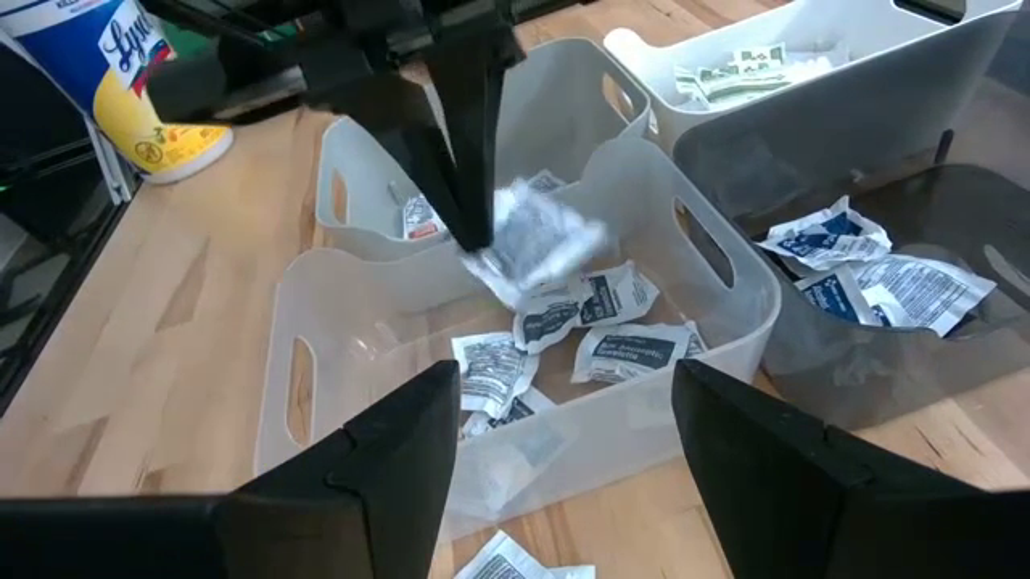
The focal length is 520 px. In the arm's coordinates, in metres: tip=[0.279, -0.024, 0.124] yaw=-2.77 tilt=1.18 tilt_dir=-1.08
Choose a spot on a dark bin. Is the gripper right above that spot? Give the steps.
Dark bin: at (966, 209)
Going straight down, the gripper lands at: (649, 571)
Offset right in the picture: about 0.189 m
Offset up in the picture: about 0.156 m
Picture right, in the arm's axes = (cos(yaw), sin(yaw)) = (cos(-2.77), sin(-2.77)) = (-0.932, -0.363)
Picture up, in the arm's axes = (-sin(yaw), cos(yaw)) = (0.363, -0.932)
Move = offset right * picture right + offset up * picture up = 0.189 * (-0.932, -0.363) + 0.156 * (0.363, -0.932) = (-0.120, -0.214) m
New position = tip + move = (0.279, -0.024) + (-0.120, -0.214) = (0.159, -0.238) m
Distance to move = sqrt((-0.120)^2 + (-0.214)^2) = 0.245 m
Lined up (within 0.02 m)? 0.245 >= 0.02, so no
